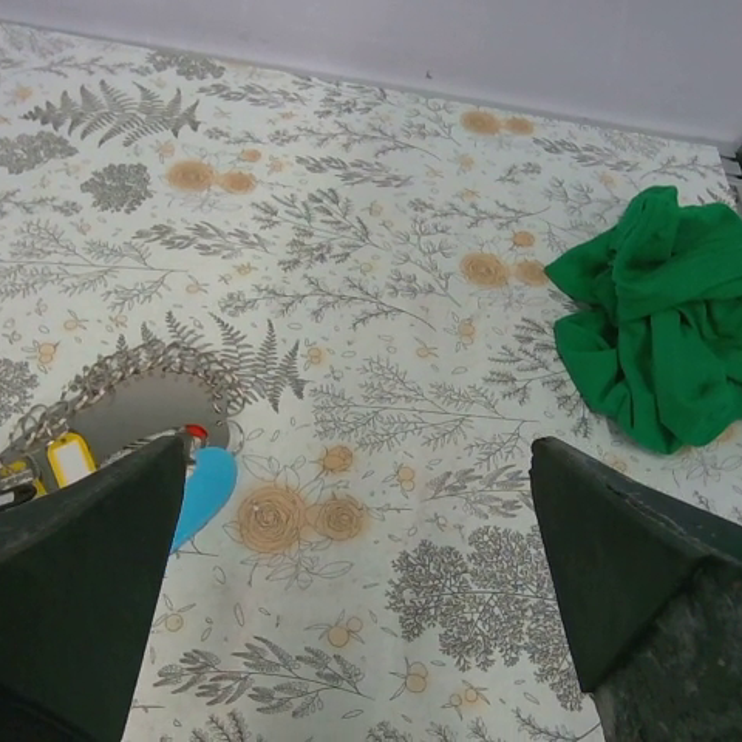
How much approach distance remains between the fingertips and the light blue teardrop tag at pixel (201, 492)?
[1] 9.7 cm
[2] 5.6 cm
1
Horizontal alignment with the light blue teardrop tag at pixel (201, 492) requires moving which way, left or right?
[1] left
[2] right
1
